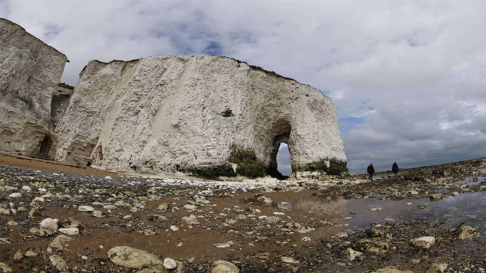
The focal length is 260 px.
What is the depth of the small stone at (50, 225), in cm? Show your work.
Opposite edges: (39, 224), (57, 224)
Physical span: about 29.1 cm
Span in the image = 57 - 39 = 18 px
Depth = focal length * physical span / span in the image = 260 * 29.1 / 18 = 420.3 cm
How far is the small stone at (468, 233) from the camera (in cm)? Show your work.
Opposite edges: (459, 233), (479, 234)
Physical span: about 34.6 cm
Span in the image = sqrt((479 - 459)^2 + (234 - 233)^2) = 20 px
Depth = focal length * physical span / span in the image = 260 * 34.6 / 20 = 449.8 cm
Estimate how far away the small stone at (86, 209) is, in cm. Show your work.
Opposite edges: (78, 208), (94, 209)
Physical span: about 34.9 cm
Span in the image = sqrt((94 - 78)^2 + (209 - 208)^2) = 16 px
Depth = focal length * physical span / span in the image = 260 * 34.9 / 16 = 567.1 cm
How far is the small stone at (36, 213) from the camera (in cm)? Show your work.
Opposite edges: (29, 214), (43, 214)
Physical span: about 24.7 cm
Span in the image = 43 - 29 = 14 px
Depth = focal length * physical span / span in the image = 260 * 24.7 / 14 = 458.7 cm
